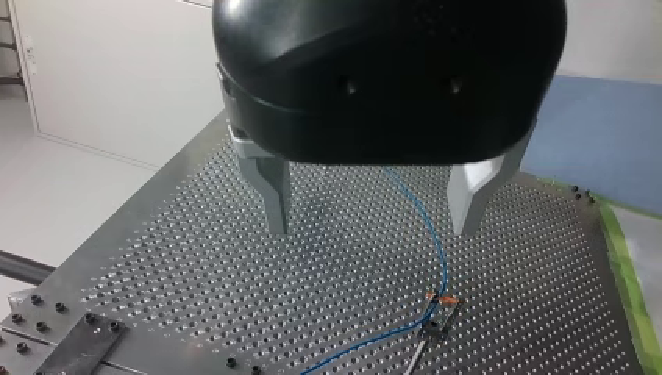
[INFO] sensor-to-point at (152,149) distance (metres): 1.9
[INFO] depth of the point at (130,108) (metres): 1.8
[INFO] depth of the point at (113,110) (metres): 1.8
[INFO] lens-to-point at (573,164) distance (metres): 1.2
[INFO] nearer item, the point at (150,130) vs the point at (422,217): point at (422,217)
[INFO] sensor-to-point at (80,164) distance (metres): 1.9
[INFO] est. distance the point at (80,164) to the point at (130,108) (metres): 0.3
